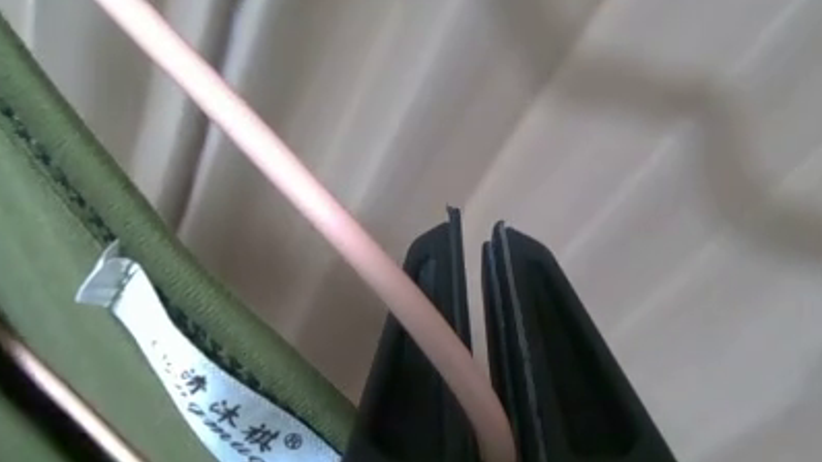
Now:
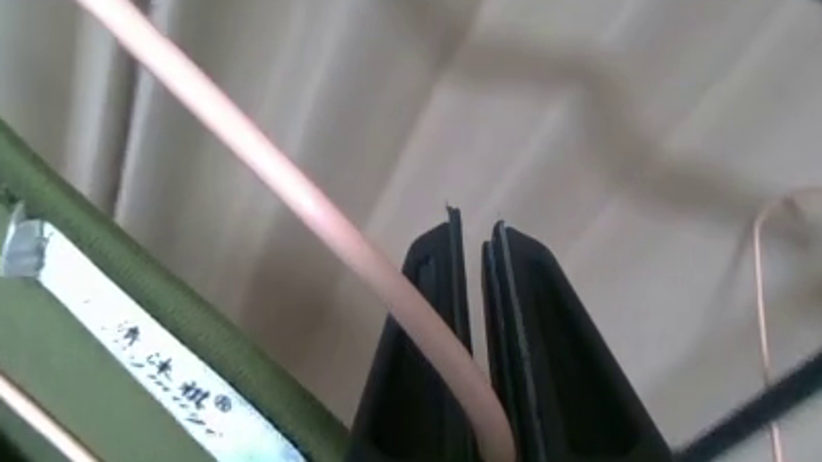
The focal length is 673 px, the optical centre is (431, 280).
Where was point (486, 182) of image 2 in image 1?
[578, 213]
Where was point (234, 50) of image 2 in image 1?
[323, 55]
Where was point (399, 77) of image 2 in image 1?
[496, 94]
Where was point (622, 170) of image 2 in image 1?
[732, 210]
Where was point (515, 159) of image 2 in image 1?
[613, 190]
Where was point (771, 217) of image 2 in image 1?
out of view
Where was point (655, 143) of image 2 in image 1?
[774, 184]
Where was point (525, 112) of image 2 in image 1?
[630, 141]
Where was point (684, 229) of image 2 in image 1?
[795, 279]
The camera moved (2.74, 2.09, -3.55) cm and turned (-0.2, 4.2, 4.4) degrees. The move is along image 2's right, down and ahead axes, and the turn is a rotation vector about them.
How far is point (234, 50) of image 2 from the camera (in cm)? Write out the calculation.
Match in image 1: (323, 55)
Lens distortion: small
Without the rotation = (323, 55) rotated by (0.2, -4.2, -4.4) degrees = (254, 60)
Shift in x = 254 - 234 = 20 px
Pixels from centre = 254 - 431 = -177 px
Depth = (focal length * move right - pixels from centre * move ahead) / shift = (673 * 2.74 - (-177) * (-3.55)) / 20 = (1844.02 - 628.35) / 20 = 1215.67 / 20 = 60.8 cm
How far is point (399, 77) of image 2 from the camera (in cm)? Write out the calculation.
Match in image 1: (496, 94)
Lens distortion: small
Without the rotation = (496, 94) rotated by (0.2, -4.2, -4.4) degrees = (432, 90)
Shift in x = 432 - 399 = 33 px
Pixels from centre = 432 - 431 = 1 px
Depth = (focal length * move right - pixels from centre * move ahead) / shift = (673 * 2.74 - 1 * (-3.55)) / 33 = (1844.02 - (-3.55)) / 33 = 1847.57 / 33 = 56.0 cm
